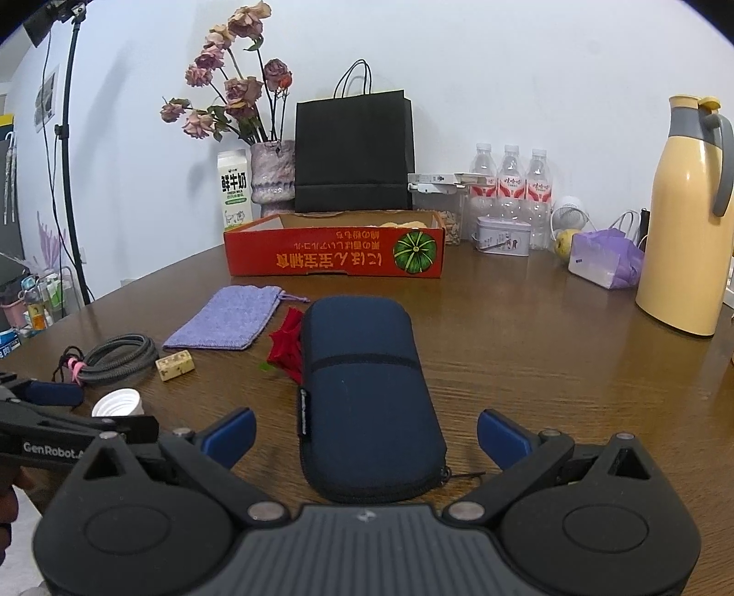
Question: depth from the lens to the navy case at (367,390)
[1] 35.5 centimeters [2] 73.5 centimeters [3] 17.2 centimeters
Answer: 3

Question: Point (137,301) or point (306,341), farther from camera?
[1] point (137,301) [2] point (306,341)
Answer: 1

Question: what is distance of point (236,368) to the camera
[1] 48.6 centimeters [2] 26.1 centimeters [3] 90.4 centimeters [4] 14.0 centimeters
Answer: 2

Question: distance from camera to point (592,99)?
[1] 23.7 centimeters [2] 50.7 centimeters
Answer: 2

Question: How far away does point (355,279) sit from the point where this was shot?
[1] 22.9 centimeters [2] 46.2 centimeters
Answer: 2

